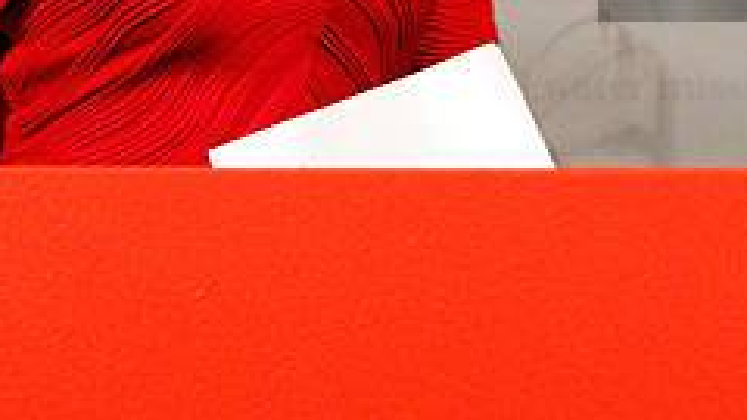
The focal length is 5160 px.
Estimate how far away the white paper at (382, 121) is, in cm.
275.2
